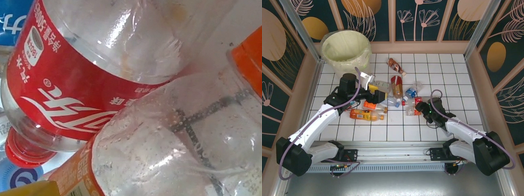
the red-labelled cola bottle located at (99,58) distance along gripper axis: 1.6cm
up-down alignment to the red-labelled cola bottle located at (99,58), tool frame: 4.4cm up
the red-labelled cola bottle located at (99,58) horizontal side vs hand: left
